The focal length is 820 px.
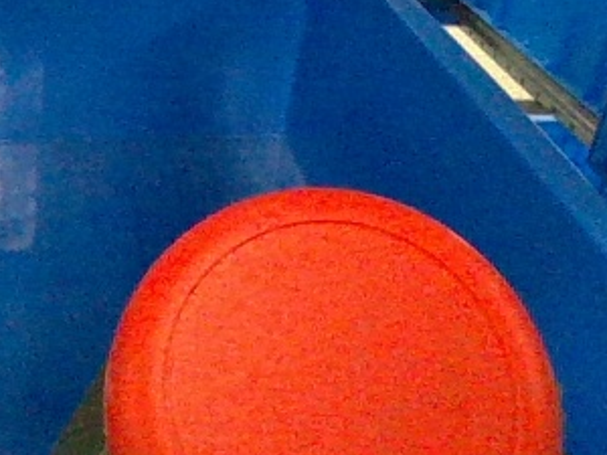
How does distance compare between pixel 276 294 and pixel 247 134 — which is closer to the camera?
pixel 276 294

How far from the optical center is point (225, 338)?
68 millimetres

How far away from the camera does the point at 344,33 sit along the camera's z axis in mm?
517

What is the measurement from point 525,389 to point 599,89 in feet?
2.520

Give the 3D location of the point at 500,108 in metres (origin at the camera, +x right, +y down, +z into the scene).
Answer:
(0.083, -0.052, 0.359)

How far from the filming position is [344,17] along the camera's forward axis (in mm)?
516

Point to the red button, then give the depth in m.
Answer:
(334, 407), 0.066 m

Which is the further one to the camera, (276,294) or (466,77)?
(466,77)

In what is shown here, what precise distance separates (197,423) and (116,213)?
0.489m

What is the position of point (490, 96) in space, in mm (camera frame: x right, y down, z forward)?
(81, -58, 369)

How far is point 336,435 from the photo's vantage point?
6.5cm

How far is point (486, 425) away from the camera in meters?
0.067

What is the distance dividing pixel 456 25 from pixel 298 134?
1.583 feet

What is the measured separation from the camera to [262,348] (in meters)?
0.067

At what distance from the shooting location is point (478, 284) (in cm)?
7.2

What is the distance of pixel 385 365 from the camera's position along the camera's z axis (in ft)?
0.221

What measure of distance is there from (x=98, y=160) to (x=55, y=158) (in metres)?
0.031

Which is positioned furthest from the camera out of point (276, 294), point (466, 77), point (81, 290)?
point (81, 290)
